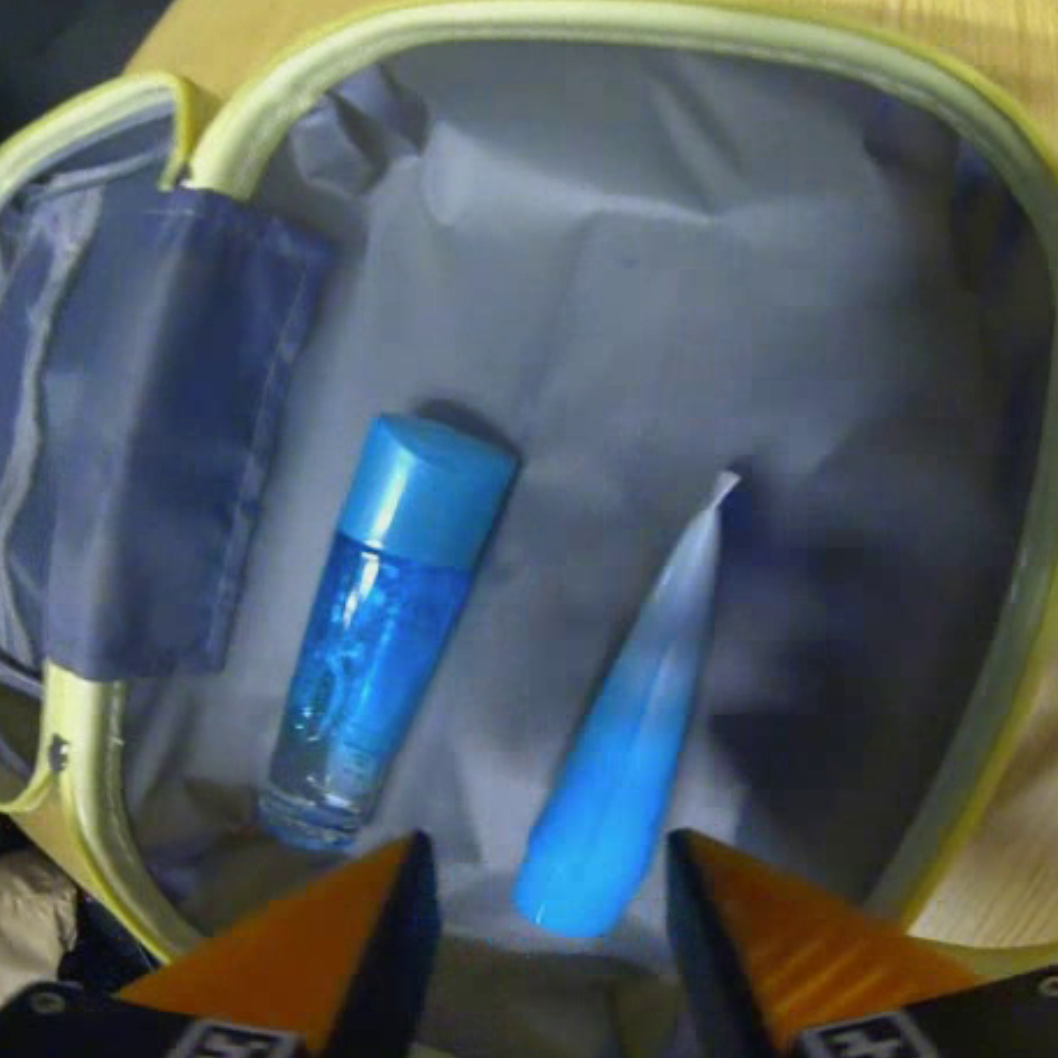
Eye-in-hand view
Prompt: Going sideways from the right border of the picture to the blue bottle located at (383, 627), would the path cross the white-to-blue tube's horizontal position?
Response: yes

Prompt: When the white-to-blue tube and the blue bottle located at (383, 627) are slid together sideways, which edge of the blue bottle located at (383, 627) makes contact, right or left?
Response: right

